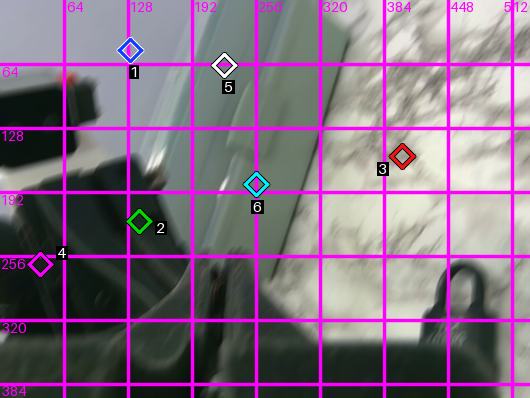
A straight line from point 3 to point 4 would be 37.6 cm long.
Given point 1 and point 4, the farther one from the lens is point 1.
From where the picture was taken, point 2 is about 19.8 cm away.
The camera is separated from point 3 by 47.1 cm.
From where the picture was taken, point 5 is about 58.1 cm away.
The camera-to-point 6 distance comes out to 59.1 cm.
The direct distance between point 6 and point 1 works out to 34.6 cm.
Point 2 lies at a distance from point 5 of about 42.6 cm.
